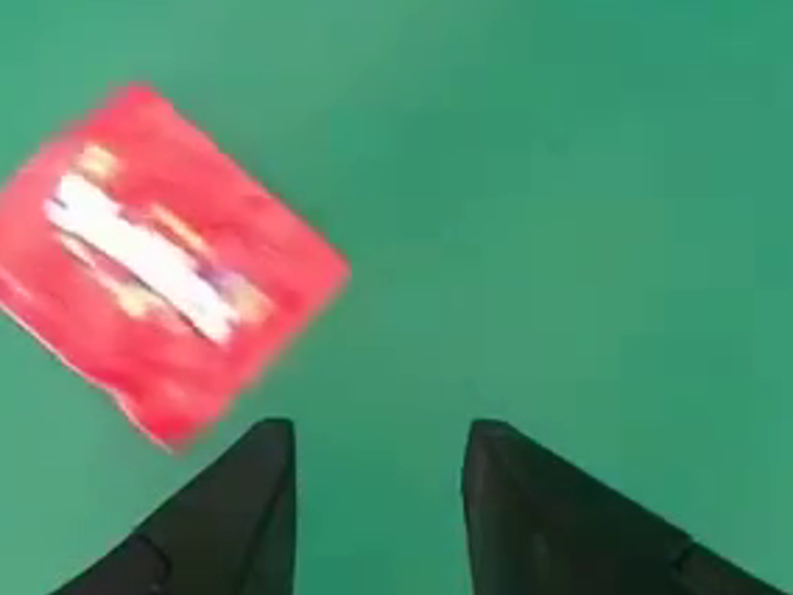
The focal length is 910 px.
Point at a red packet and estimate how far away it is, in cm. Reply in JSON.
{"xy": [135, 247], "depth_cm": 24.9}
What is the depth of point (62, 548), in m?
0.241
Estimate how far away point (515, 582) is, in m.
0.083
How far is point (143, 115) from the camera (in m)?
0.256
